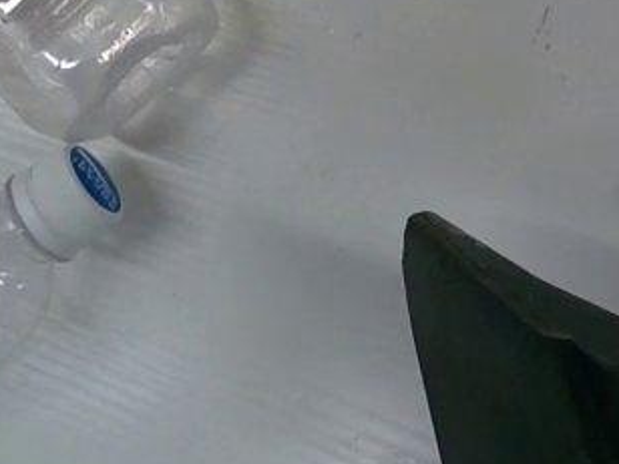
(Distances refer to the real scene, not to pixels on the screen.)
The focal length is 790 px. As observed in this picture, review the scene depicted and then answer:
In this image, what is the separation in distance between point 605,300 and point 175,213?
14.0cm

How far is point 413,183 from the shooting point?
25.9cm

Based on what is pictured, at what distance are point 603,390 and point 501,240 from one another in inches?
7.32

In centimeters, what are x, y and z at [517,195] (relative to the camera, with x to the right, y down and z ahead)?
(6.5, -1.2, 25.7)

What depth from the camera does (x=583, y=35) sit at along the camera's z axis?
0.248 meters

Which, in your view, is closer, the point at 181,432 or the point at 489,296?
the point at 489,296

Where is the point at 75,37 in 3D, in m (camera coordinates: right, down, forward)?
(-0.063, -0.052, 0.203)

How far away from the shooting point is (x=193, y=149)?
264 millimetres

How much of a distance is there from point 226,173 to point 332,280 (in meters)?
0.050

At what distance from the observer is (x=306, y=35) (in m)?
0.255

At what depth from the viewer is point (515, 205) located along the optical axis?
0.845 feet

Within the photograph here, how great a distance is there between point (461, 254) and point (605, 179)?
15.0 cm

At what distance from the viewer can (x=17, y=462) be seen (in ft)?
0.941

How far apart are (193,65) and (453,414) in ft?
0.551

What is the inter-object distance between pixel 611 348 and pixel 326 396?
0.190 m

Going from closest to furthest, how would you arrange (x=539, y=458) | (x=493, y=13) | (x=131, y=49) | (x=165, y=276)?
(x=539, y=458) < (x=131, y=49) < (x=493, y=13) < (x=165, y=276)

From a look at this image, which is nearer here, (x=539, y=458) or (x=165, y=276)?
(x=539, y=458)

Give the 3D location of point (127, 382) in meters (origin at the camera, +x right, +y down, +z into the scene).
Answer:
(-0.064, 0.052, 0.279)

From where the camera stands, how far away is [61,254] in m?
0.238

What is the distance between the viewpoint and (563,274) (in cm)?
25.9

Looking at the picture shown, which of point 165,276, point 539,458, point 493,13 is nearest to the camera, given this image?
point 539,458

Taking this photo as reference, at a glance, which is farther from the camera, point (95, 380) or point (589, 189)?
point (95, 380)

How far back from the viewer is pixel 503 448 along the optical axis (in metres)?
0.104
